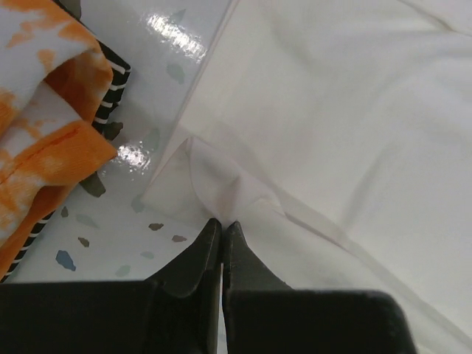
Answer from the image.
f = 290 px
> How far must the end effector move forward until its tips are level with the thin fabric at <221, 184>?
Around 3.2 centimeters forward.
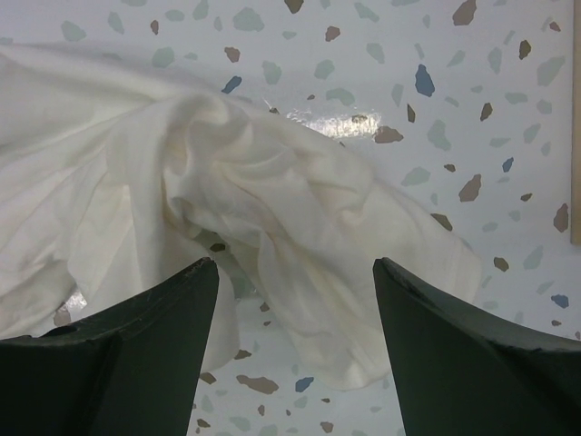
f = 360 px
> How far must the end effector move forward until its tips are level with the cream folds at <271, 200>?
Around 4.3 centimeters forward.
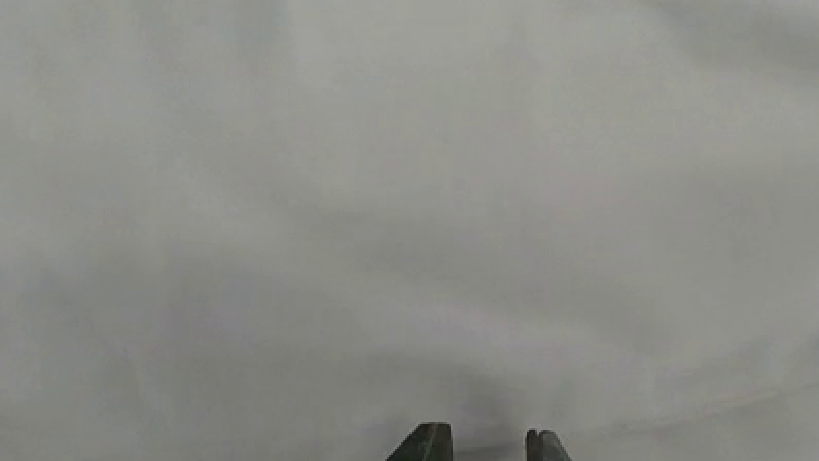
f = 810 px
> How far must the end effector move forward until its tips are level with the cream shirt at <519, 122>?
Around 5.7 centimeters forward.
